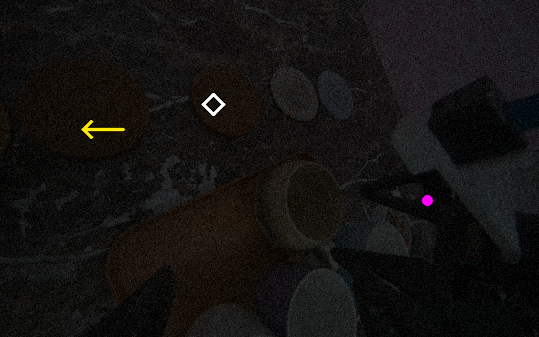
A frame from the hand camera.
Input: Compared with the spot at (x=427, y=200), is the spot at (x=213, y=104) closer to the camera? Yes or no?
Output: no
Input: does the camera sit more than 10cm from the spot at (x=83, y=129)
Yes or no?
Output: yes
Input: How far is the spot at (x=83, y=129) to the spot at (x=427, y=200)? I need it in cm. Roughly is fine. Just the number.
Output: 36
